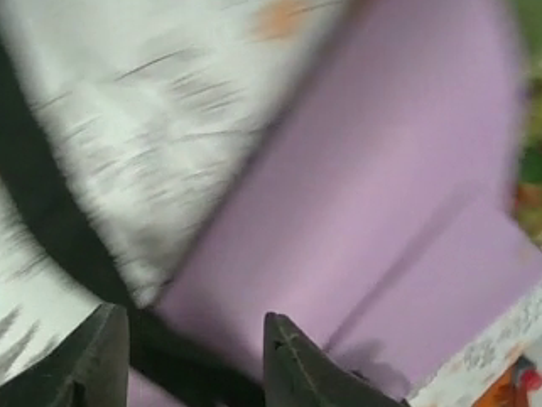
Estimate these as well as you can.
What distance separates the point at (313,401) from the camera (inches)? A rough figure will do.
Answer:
Looks like 4 inches.
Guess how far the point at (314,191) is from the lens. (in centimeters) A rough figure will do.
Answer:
Looks like 22 centimeters.
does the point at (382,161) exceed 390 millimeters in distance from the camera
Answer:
No
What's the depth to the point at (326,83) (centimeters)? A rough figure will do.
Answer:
I'd estimate 23 centimeters.
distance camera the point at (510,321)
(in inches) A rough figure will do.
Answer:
It's 25 inches away.
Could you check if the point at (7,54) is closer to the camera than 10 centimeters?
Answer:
No
